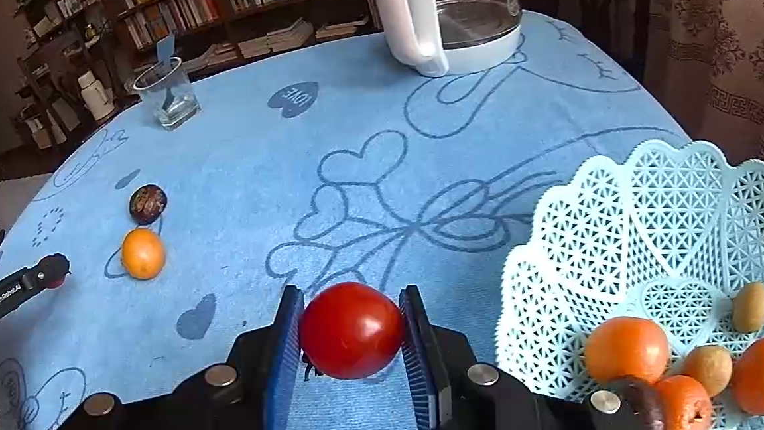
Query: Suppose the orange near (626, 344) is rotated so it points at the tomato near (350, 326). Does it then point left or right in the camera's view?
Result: Left.
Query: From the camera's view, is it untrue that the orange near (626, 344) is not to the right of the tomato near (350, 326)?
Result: Yes.
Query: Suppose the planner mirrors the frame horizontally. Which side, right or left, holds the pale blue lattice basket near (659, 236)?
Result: Left.
